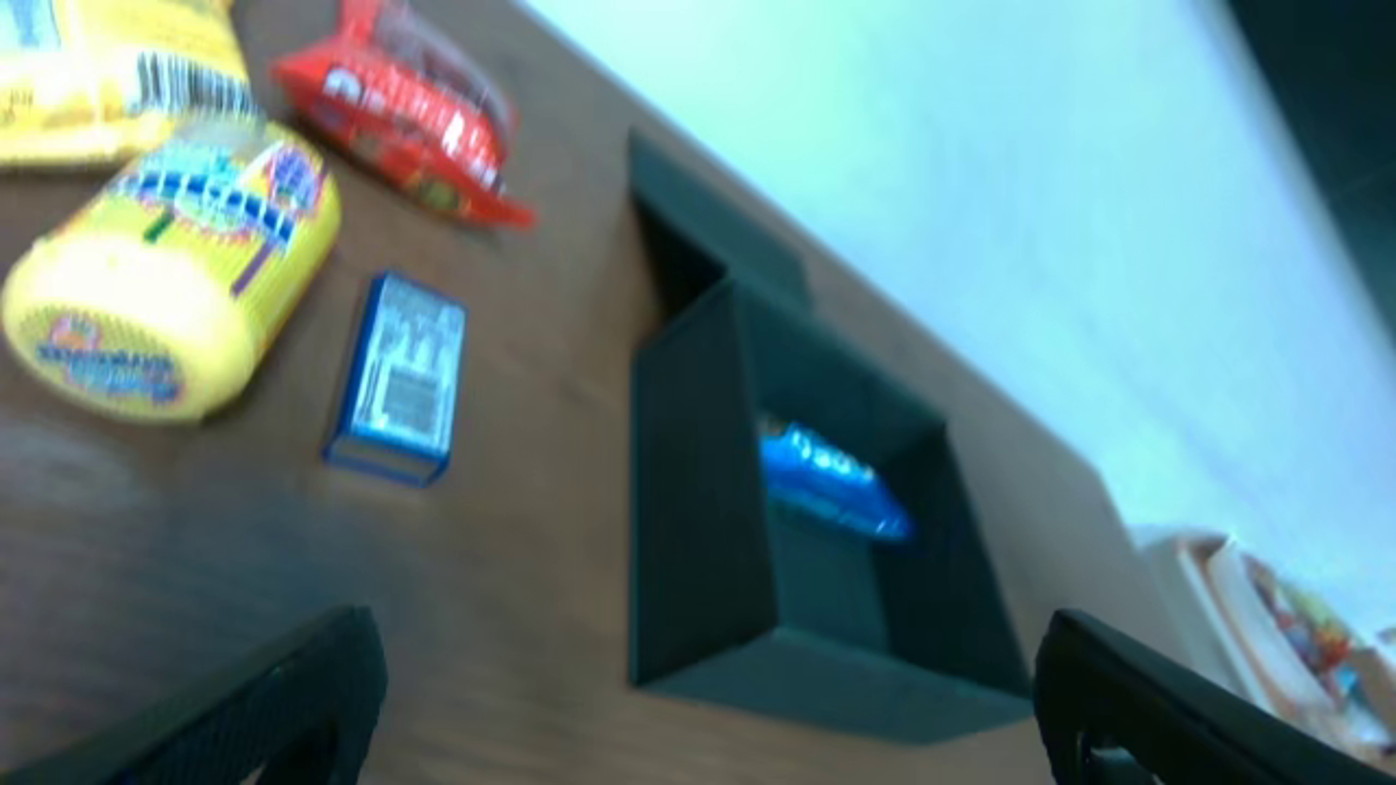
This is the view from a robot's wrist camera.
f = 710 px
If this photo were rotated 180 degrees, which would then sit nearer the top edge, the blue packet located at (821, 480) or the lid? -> the blue packet
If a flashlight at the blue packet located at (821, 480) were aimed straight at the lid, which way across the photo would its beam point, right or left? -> left
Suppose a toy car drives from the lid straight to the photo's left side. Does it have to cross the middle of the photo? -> no
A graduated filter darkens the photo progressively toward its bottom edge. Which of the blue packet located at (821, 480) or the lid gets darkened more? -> the blue packet
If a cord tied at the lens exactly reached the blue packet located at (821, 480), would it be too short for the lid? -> no
